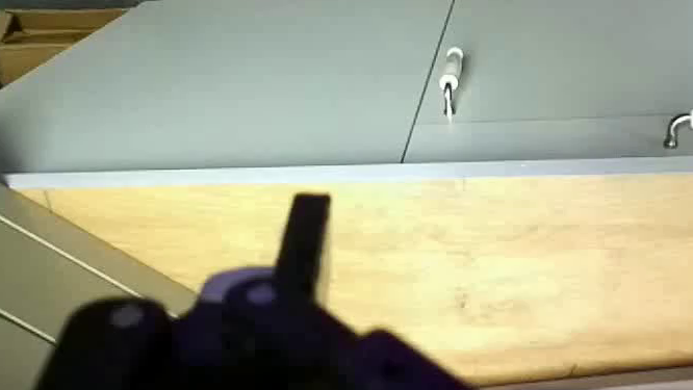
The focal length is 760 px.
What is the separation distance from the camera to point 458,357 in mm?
725

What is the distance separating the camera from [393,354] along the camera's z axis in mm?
96

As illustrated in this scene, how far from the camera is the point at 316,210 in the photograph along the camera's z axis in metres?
0.146

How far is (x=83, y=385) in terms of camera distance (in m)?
0.097

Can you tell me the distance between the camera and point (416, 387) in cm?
9.0

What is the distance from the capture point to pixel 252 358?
0.355 feet

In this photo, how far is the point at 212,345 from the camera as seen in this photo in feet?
0.373

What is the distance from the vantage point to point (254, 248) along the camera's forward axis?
2.290 ft

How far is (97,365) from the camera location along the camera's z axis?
0.100m
